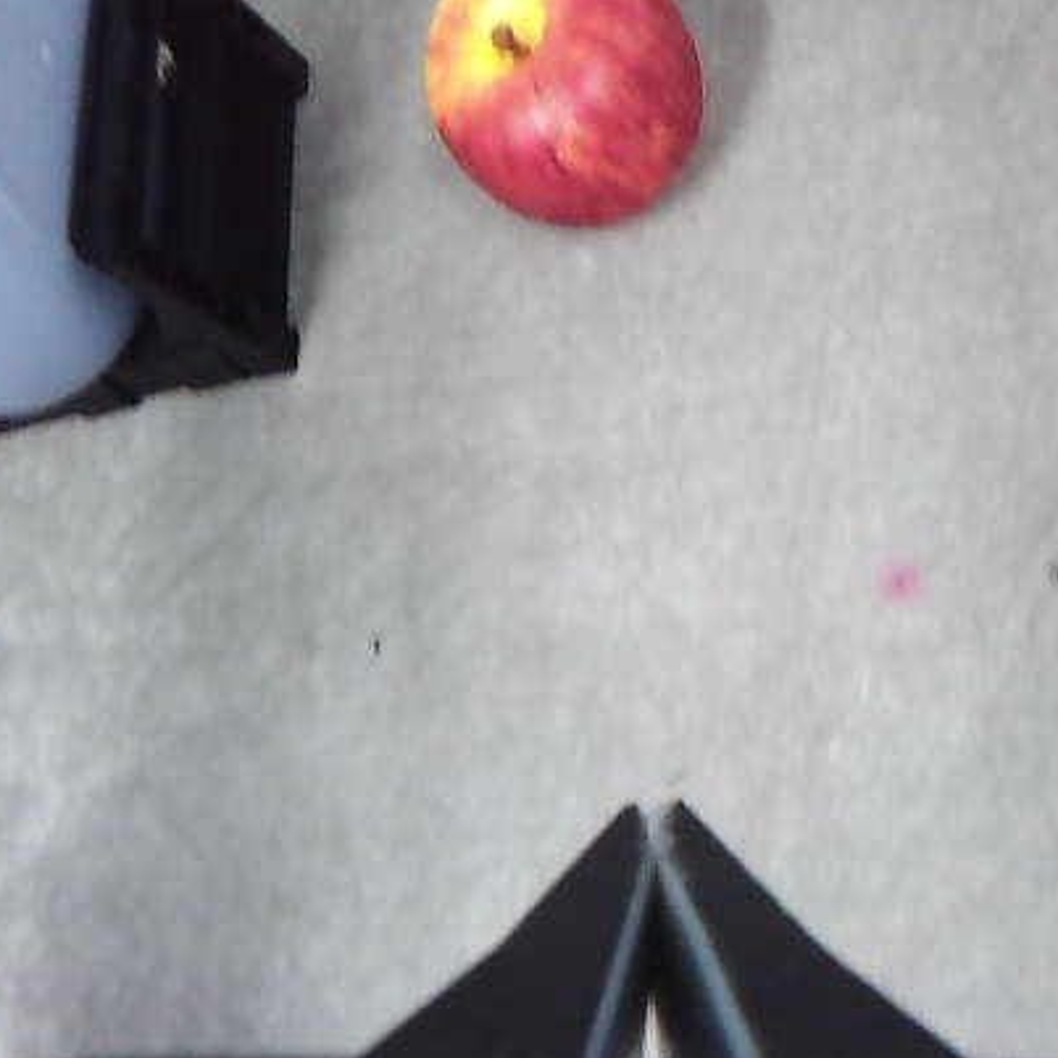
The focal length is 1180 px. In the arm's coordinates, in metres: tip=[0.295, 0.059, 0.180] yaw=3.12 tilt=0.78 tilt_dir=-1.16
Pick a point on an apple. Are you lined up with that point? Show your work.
Apple: at (567, 80)
Spot straight below the gripper: (927, 925)
Error right in the picture ≈ -0.065 m
Error up in the picture ≈ 0.204 m
Picture right, in the arm's axes = (cos(yaw), sin(yaw)) = (cos(3.12), sin(3.12)) = (-1.000, 0.022)
Picture up, in the arm's axes = (-sin(yaw), cos(yaw)) = (-0.022, -1.000)
Move = error right × picture right + error up × picture up = -0.065 × (-1.000, 0.022) + 0.204 × (-0.022, -1.000) = (0.061, -0.205) m
New position = tip + move = (0.295, 0.059) + (0.061, -0.205) = (0.356, -0.146) m
Distance to move = √(0.061² + (-0.205)²) = 0.214 m
Lined up (within 0.02 m)? 0.214 ≥ 0.02, so no
